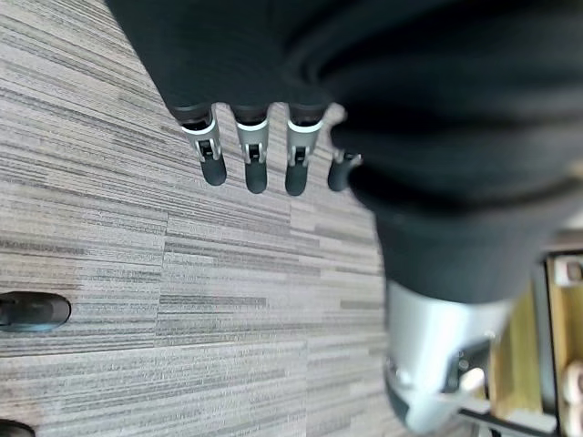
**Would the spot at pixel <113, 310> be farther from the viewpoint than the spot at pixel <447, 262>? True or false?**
True.

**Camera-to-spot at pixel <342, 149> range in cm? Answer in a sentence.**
The spot at pixel <342, 149> lies at roughly 7.8 cm from the camera.

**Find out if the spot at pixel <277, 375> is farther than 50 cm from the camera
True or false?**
True.

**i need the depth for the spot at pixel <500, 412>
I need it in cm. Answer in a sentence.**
From where the picture was taken, the spot at pixel <500, 412> is about 97.4 cm away.

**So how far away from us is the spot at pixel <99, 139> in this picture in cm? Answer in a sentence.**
Seen from the camera, the spot at pixel <99, 139> lies at a depth of 56.7 cm.

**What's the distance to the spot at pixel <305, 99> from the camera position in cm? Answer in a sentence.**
The spot at pixel <305, 99> is at a depth of 8.5 cm.

